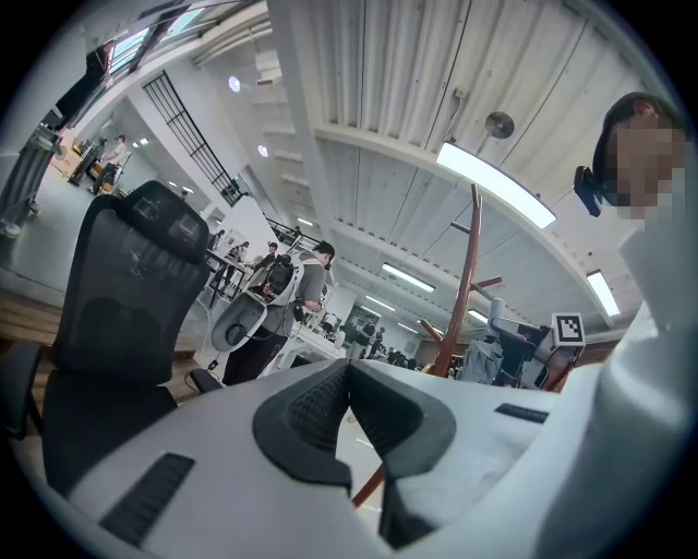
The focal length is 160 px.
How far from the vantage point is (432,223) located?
7.396 ft

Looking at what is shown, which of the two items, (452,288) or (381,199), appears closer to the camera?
(381,199)

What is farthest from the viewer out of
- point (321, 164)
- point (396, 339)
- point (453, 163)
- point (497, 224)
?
point (396, 339)

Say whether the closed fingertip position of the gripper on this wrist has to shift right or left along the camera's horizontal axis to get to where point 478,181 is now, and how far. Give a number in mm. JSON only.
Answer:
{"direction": "right", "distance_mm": 1103}

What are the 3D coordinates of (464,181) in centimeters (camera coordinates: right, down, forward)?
(113.9, -97.0, 129.2)

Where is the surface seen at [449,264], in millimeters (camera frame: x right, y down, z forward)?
(1992, -298, 2946)

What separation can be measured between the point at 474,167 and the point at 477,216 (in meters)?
1.026

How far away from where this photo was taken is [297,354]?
6.477ft

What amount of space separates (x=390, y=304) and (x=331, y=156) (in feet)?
13.639

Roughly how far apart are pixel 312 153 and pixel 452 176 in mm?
1694

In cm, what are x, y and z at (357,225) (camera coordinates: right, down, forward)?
(18.1, -114.4, 336.1)

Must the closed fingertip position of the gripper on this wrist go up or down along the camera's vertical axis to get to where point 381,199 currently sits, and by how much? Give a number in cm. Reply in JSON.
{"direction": "up", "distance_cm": 130.0}

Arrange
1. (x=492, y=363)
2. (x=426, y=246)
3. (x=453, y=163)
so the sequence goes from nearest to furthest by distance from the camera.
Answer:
(x=492, y=363), (x=453, y=163), (x=426, y=246)

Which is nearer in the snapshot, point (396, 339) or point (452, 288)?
point (452, 288)

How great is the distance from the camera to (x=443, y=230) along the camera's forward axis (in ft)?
7.544

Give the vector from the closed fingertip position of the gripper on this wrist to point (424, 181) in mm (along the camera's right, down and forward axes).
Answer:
(924, -1255, 1632)

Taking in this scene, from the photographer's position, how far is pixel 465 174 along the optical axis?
1.092 meters

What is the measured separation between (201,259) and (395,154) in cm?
185.4

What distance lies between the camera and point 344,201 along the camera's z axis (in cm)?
283.2

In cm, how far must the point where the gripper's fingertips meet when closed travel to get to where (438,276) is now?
360.1

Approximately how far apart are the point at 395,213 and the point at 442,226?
762 mm

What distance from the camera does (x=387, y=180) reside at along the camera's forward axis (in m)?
2.004

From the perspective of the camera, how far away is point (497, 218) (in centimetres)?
156.9

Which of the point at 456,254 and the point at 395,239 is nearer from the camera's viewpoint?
the point at 456,254

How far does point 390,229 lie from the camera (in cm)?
294.6

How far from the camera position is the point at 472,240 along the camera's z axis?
0.459 metres

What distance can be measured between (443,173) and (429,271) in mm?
2196
